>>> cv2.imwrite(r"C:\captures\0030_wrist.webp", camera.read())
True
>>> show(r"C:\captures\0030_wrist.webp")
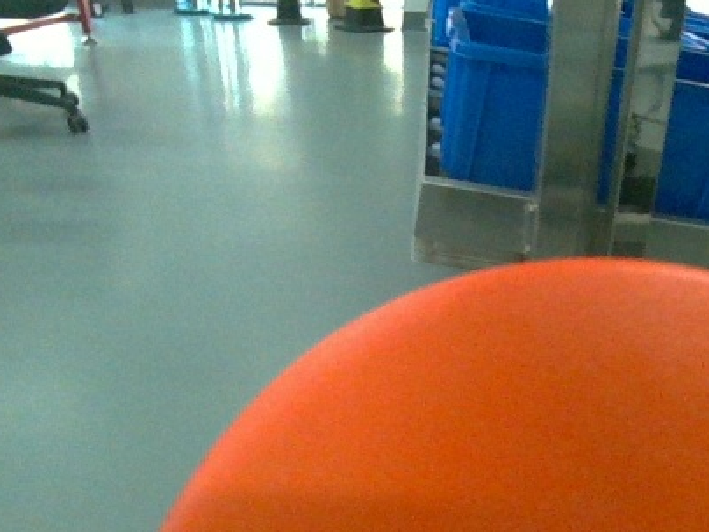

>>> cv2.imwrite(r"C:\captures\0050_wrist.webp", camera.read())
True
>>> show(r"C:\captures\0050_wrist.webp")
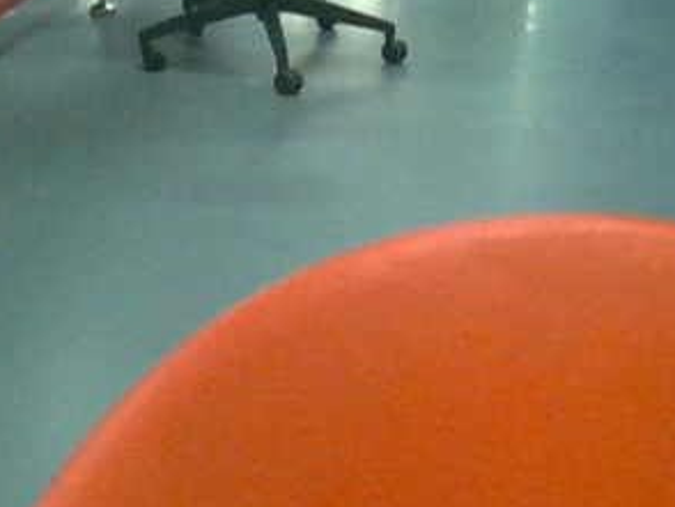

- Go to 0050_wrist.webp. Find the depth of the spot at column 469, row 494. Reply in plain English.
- Around 9.9 centimetres.
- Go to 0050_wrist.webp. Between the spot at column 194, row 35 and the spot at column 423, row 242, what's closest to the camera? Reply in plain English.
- Should be the spot at column 423, row 242.
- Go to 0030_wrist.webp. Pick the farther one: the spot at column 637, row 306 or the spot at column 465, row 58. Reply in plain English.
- The spot at column 465, row 58, I'd say.
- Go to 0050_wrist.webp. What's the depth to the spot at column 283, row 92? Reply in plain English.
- It's roughly 211.3 centimetres from the lens.
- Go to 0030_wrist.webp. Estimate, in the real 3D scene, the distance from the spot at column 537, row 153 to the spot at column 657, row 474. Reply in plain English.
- About 71.4 centimetres apart.
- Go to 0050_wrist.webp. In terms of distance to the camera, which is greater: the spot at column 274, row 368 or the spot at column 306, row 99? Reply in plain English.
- The spot at column 306, row 99 sits farther back.
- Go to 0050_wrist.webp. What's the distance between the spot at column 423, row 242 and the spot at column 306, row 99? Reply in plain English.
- The distance is about 198.8 centimetres.
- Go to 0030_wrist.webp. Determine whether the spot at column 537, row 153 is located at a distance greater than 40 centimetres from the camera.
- Yep.
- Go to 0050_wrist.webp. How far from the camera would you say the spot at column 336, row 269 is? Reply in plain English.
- That's 12.6 centimetres.
